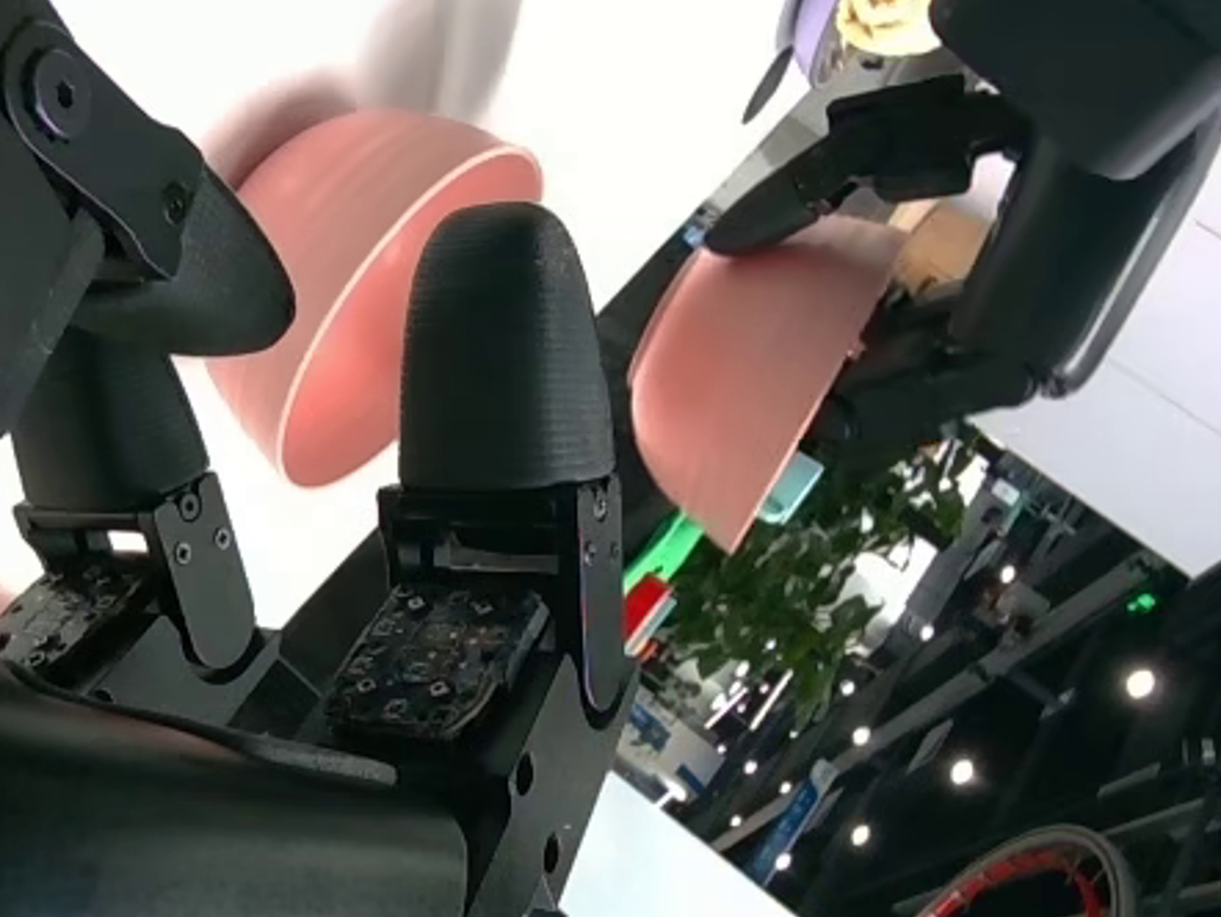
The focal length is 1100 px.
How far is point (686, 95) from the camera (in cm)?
64.2
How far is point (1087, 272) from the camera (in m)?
0.28
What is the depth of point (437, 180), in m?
0.29
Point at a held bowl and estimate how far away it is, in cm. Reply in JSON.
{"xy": [780, 393], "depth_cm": 34.4}
